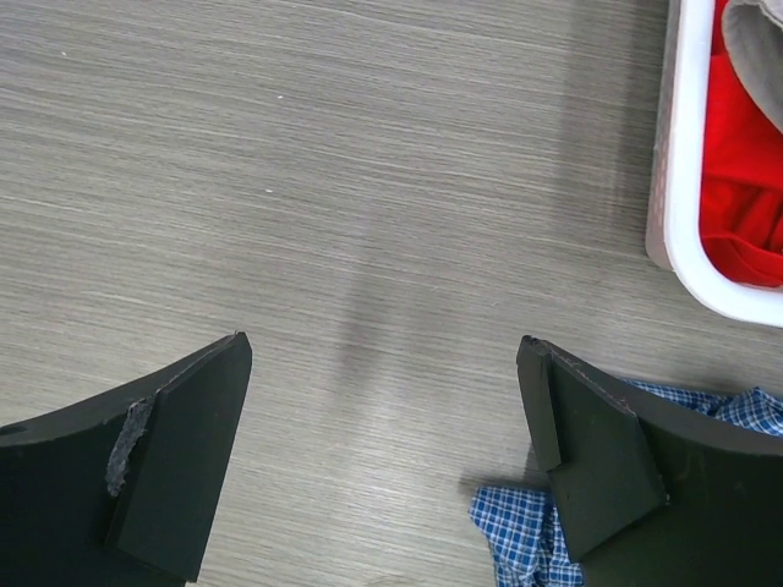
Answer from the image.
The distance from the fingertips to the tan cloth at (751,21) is 207 millimetres.
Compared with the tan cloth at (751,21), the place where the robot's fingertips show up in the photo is lower.
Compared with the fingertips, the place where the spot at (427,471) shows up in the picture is lower.
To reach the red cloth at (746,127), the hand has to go right.
